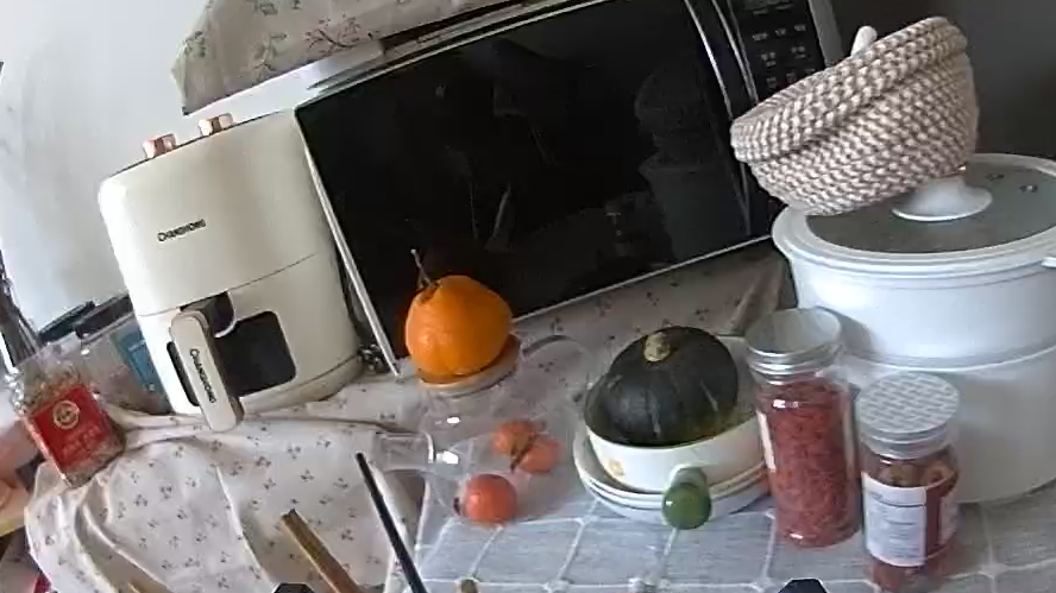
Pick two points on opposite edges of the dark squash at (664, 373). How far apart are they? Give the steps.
Real size ~ 8.4 cm
Edge pixels: (664, 328), (664, 446)
Size in pixels = 446 - 328 = 118 px
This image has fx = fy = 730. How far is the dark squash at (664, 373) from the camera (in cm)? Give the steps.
Distance = focal length * real size / size in pixels = 730 * 8.4 / 118 = 52.0 cm
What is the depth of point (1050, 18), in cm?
44.2
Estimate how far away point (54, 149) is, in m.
0.781
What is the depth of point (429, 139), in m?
0.553
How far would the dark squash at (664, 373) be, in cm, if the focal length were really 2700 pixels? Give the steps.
Distance = focal length * real size / size in pixels = 2700 * 8.4 / 118 = 192.2 cm
